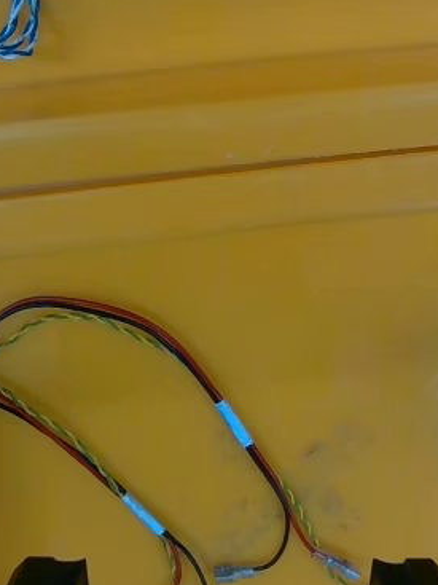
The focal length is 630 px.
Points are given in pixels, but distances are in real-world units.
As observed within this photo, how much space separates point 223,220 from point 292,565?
0.190 metres

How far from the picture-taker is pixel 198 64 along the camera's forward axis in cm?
19.7

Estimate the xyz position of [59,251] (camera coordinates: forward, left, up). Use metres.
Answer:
(0.154, 0.039, 0.010)

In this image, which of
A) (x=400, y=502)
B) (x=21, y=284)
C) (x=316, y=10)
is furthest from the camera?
(x=400, y=502)

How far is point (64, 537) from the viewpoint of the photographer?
0.887 feet

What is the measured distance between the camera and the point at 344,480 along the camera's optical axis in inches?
10.34

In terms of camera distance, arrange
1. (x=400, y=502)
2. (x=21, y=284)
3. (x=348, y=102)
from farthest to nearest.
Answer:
(x=400, y=502), (x=21, y=284), (x=348, y=102)

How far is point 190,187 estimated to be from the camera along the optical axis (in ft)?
0.484

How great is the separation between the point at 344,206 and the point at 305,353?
0.099m

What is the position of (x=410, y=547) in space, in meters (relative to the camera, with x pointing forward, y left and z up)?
(0.278, -0.085, -0.113)

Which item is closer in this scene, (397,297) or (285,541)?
(397,297)

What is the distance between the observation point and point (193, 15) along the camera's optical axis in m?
0.192

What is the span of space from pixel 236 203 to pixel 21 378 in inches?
5.19

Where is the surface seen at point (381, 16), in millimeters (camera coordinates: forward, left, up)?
(193, -51, 87)

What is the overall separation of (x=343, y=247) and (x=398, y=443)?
0.089 meters

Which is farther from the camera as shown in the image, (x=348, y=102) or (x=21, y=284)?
(x=21, y=284)

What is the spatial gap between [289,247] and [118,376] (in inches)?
3.19

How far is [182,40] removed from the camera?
0.638 feet

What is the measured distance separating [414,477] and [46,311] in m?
0.164

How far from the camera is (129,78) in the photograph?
0.198m

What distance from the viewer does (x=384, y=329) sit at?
23.6 centimetres

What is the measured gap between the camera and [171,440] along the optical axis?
0.829 feet
